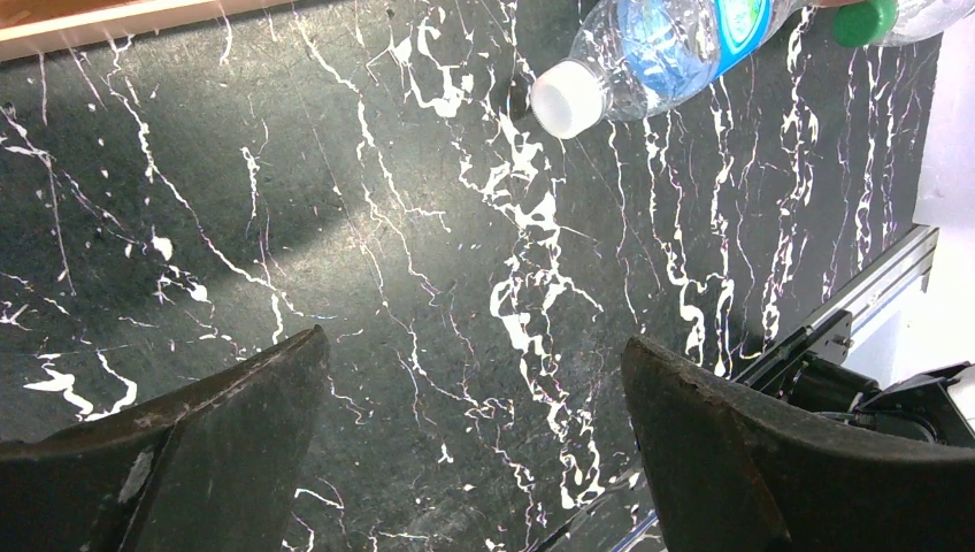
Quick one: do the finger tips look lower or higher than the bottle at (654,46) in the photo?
In the photo, the finger tips appear lower than the bottle at (654,46).
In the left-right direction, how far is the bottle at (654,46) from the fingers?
Roughly 7.8cm to the right.
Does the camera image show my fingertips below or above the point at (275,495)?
The fingertips appear above the point at (275,495) in the camera image.
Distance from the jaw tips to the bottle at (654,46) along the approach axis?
The bottle at (654,46) is 13.5cm ahead.
